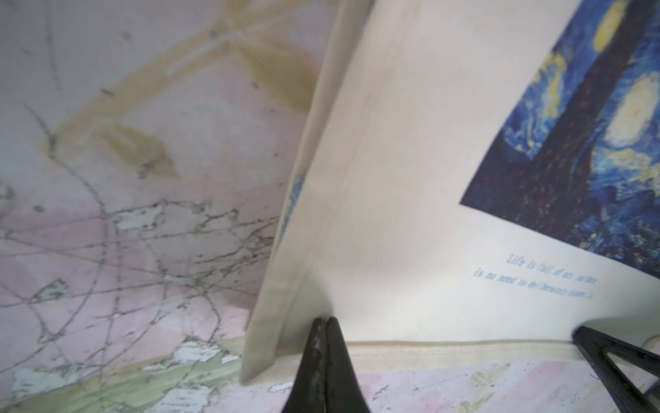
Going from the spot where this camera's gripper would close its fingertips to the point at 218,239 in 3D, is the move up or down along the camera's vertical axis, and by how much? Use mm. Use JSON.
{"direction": "up", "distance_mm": 37}

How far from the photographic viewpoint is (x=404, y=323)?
12.0cm

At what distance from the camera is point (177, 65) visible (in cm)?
6.6

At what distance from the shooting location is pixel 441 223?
3.59 inches

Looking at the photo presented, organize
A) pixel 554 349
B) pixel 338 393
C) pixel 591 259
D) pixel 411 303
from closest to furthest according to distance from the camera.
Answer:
pixel 338 393 → pixel 411 303 → pixel 591 259 → pixel 554 349

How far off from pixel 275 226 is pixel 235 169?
0.025 meters

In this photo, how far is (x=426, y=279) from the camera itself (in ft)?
0.349

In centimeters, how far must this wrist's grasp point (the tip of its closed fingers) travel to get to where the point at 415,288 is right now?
4.5

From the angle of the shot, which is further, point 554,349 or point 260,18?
point 554,349

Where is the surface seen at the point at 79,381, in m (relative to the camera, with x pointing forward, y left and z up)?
(0.094, 0.100, -0.069)

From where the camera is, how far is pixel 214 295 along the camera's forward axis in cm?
9.6

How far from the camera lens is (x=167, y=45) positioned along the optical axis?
0.064 meters

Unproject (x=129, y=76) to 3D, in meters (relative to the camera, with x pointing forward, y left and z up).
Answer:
(0.064, 0.055, 0.032)

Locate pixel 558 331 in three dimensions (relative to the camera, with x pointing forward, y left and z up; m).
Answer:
(0.177, -0.178, -0.094)

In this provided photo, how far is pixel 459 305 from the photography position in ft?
0.405

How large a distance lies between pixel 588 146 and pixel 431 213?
0.069 meters

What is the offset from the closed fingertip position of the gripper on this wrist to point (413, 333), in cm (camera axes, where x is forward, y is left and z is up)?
(3.1, -4.8, -1.7)

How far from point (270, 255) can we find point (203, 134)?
49 mm

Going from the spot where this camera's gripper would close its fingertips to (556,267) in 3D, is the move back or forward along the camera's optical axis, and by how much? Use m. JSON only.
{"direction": "forward", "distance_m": 0.035}

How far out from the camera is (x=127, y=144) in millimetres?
70

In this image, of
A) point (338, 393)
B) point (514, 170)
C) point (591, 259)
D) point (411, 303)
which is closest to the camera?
point (338, 393)

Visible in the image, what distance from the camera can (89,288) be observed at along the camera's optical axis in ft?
0.269

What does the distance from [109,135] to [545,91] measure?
0.136 meters

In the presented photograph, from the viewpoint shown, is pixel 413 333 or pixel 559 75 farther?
pixel 413 333

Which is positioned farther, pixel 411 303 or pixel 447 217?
pixel 411 303

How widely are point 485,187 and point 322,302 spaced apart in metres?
0.080

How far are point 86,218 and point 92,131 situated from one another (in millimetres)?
27
